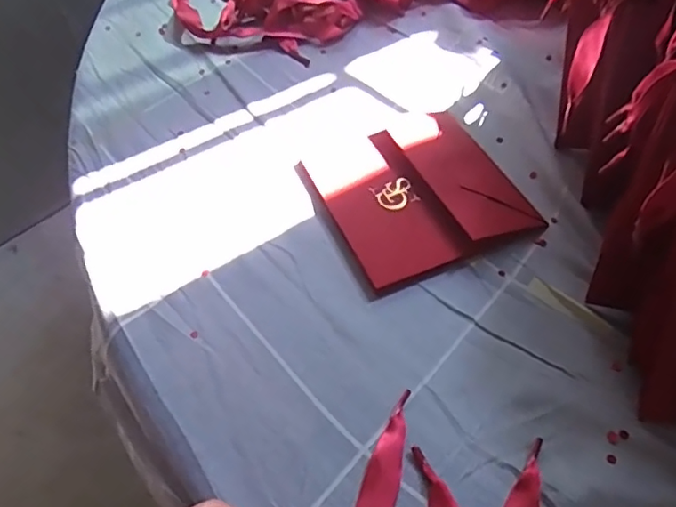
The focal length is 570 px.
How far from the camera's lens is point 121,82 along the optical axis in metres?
0.521

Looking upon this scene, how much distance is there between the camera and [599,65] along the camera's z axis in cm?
38.7

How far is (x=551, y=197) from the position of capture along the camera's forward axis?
0.428 m

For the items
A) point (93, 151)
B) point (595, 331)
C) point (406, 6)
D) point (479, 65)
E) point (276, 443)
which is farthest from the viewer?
point (406, 6)

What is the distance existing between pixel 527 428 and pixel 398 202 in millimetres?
180

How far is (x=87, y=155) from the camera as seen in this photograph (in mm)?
465

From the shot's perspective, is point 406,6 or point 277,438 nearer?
point 277,438

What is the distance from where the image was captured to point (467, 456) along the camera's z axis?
0.313 metres

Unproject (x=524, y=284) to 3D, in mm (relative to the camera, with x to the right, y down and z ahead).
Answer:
(125, 21, 381)

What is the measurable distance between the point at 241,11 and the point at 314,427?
0.445 metres

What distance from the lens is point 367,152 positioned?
1.475ft

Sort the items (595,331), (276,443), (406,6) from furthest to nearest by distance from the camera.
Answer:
(406,6)
(595,331)
(276,443)

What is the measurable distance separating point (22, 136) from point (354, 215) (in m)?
1.404

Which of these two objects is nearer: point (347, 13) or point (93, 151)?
point (93, 151)

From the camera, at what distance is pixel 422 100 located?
0.497 meters

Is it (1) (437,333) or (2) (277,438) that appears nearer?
(2) (277,438)

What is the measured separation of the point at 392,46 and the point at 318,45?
0.072 m

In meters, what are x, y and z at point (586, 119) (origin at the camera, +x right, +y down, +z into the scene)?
(0.181, -0.097, 0.411)

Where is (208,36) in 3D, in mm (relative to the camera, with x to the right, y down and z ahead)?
(-127, -213, 556)

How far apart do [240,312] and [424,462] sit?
0.486ft

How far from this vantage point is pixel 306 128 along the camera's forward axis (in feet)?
1.558

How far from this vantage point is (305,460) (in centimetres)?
31.2

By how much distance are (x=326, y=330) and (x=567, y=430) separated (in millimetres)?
153
